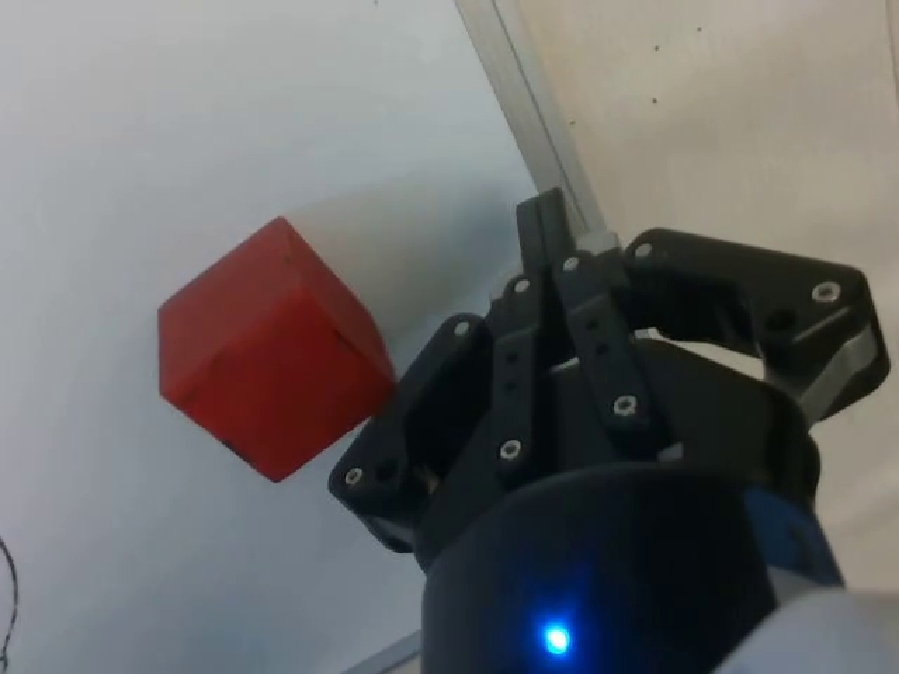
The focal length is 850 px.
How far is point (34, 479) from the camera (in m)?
0.294
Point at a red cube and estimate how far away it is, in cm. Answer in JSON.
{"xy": [273, 357], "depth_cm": 23.5}
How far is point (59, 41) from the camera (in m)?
0.224
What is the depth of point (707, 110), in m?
0.292
